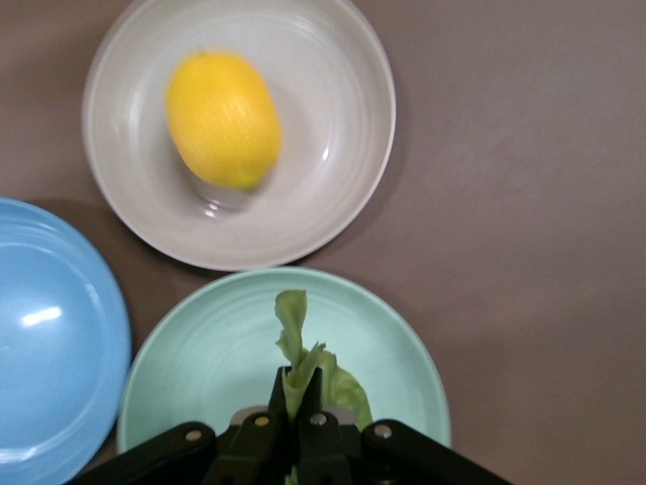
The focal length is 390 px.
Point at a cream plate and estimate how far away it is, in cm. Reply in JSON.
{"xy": [315, 50], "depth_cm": 25.5}
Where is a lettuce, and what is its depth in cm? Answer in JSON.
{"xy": [341, 389], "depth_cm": 16.4}
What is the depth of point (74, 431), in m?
0.25
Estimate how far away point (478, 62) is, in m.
0.26
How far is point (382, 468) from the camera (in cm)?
10.4
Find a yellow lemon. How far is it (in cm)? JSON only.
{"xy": [223, 120], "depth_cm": 20.4}
